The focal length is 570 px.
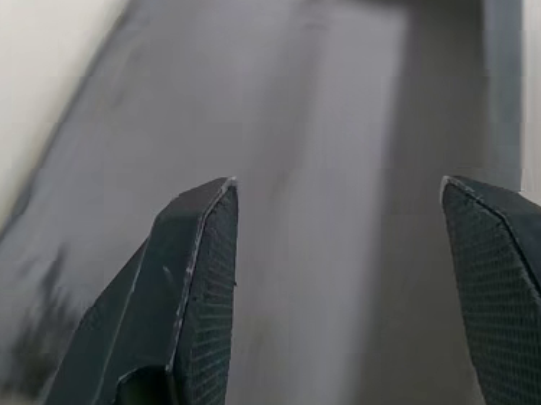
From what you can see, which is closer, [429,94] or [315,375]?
[315,375]

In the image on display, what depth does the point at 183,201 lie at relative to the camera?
9.2cm

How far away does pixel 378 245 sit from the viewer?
15.0 cm

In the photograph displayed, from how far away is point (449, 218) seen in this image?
10.7 centimetres

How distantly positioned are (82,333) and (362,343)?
0.080 metres

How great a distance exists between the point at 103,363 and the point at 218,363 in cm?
2.1

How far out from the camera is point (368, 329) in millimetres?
137

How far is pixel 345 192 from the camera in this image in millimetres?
161

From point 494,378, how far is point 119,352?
5.0cm

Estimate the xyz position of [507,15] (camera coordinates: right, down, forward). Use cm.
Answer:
(7.2, -5.7, 16.6)

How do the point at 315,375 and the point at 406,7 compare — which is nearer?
the point at 315,375

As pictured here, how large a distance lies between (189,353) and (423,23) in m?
0.156

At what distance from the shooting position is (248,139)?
0.562 ft

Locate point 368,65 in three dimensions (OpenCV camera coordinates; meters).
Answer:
(0.032, -0.045, 0.184)

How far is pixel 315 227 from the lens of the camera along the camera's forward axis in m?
0.156

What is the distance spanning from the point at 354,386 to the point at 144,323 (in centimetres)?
7.4

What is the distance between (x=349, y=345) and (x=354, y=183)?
48 mm

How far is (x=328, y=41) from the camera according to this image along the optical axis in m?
0.189

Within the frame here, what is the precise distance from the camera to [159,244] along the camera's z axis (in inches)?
3.00

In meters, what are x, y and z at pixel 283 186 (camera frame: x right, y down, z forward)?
(0.004, -0.005, 0.163)
